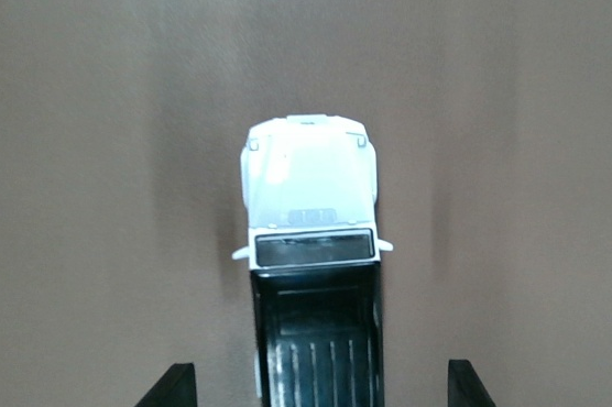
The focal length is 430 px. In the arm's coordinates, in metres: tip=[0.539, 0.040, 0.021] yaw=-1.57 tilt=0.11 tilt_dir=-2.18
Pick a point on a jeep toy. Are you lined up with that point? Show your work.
Jeep toy: pixel (309, 188)
Where the gripper would land: (324, 370)
Gap right in the picture ~ -0.003 m
Gap up in the picture ~ 0.070 m
Picture right, in the arm's axes = (cos(yaw), sin(yaw)) = (cos(-1.57), sin(-1.57)) = (0.001, -1.000)
Picture up, in the arm's axes = (-sin(yaw), cos(yaw)) = (1.000, 0.001)
Move = gap right * picture right + gap up * picture up = -0.003 * (0.001, -1.000) + 0.070 * (1.000, 0.001) = (0.070, 0.003) m
Goal = tip + move = (0.539, 0.040) + (0.070, 0.003) = (0.609, 0.043) m
Distance to move = sqrt(0.070**2 + 0.003**2) = 0.070 m
Lined up (within 0.02 m)? 0.070 >= 0.02, so no
